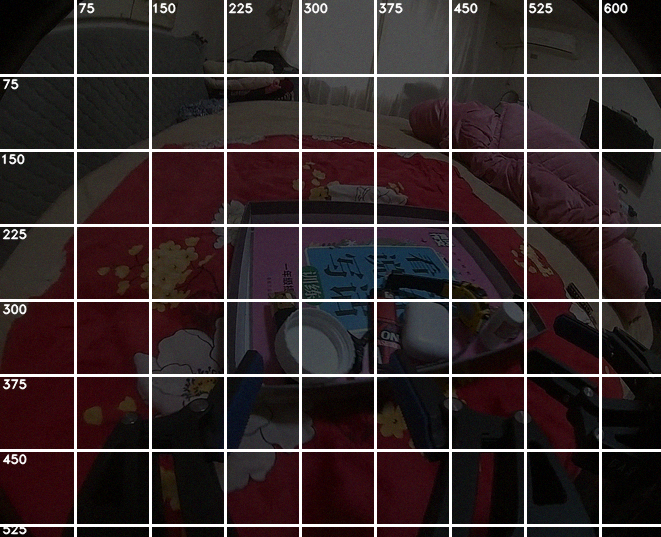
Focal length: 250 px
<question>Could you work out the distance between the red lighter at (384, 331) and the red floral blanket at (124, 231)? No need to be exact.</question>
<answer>In the real scene, the red lighter at (384, 331) and the red floral blanket at (124, 231) are separated by 0.33 metres, point to point.</answer>
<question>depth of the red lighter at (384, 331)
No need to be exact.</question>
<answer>The red lighter at (384, 331) is at a depth of 0.20 metres.</answer>
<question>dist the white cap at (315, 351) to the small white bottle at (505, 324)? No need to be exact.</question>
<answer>A straight line from the white cap at (315, 351) to the small white bottle at (505, 324) would be 0.17 metres long.</answer>
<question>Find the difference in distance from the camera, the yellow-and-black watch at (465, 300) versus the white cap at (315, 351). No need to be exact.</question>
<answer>Along the optical axis, the yellow-and-black watch at (465, 300) lies beyond the white cap at (315, 351) by 0.06 metres.</answer>
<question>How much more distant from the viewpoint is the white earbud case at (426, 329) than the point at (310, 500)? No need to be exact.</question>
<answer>The white earbud case at (426, 329) is farther from the camera than the point at (310, 500) by 0.08 metres.</answer>
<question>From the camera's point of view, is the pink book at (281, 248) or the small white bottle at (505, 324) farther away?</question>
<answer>Of the small white bottle at (505, 324) and the pink book at (281, 248), the one with the larger depth is the pink book.</answer>
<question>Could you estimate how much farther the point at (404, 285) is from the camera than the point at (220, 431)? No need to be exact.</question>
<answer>The depth gap between the point at (220, 431) and the farther point at (404, 285) is 0.17 metres.</answer>
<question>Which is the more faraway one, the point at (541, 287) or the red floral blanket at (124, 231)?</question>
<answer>For the point at (541, 287) versus the red floral blanket at (124, 231), the deeper object is the point at (541, 287).</answer>
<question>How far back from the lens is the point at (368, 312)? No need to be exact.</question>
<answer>The distance between the lens and the point at (368, 312) is 0.22 metres.</answer>
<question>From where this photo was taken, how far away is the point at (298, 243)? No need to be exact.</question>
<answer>The estimated depth of the point at (298, 243) from the camera is 0.28 metres.</answer>
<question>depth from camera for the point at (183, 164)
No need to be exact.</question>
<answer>The range from the camera to the point at (183, 164) is 0.42 metres.</answer>
